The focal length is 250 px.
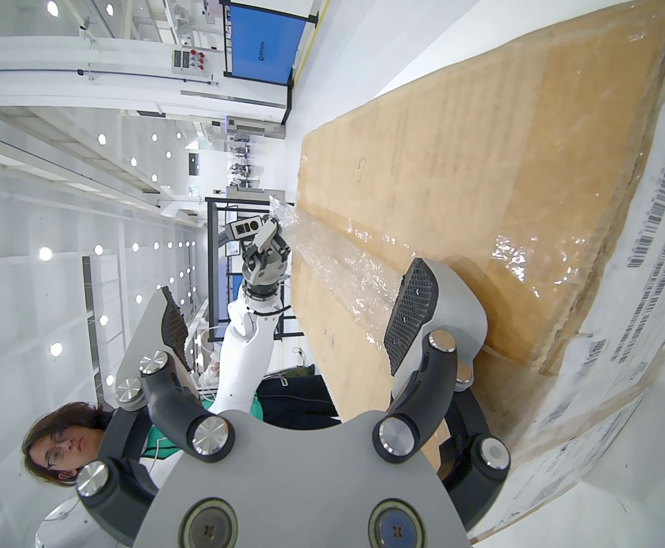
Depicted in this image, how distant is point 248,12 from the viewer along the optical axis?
2.72m

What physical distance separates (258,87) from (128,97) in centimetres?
189.0

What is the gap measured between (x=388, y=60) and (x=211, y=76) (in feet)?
11.04

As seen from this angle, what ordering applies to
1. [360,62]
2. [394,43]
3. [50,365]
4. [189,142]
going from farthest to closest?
[189,142] → [50,365] → [360,62] → [394,43]

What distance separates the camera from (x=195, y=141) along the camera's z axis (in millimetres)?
5564

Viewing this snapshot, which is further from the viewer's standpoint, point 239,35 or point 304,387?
point 239,35

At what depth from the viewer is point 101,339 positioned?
4411 mm

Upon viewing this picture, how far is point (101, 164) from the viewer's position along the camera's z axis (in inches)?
162.57

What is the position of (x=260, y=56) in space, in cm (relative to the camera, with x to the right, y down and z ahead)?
(-87.2, -301.8, 341.8)

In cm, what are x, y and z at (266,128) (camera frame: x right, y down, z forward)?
(-100.5, -252.4, 446.8)

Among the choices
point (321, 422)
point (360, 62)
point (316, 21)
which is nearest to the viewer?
point (321, 422)

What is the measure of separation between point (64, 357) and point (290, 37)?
5.67 m

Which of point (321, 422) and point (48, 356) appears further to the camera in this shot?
point (48, 356)

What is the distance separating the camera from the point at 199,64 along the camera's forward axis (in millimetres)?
3492

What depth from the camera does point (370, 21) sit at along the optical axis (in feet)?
5.55

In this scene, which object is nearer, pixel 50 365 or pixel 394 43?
pixel 394 43

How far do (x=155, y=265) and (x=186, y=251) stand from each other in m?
0.79

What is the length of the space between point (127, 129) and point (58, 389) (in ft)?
15.55

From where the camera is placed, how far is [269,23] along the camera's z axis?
287.3 centimetres

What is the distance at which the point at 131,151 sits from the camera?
15.806ft

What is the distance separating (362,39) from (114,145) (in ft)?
15.77

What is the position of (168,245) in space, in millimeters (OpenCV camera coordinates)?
(-3860, -549, 6231)

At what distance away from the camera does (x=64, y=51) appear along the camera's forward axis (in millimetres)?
2854
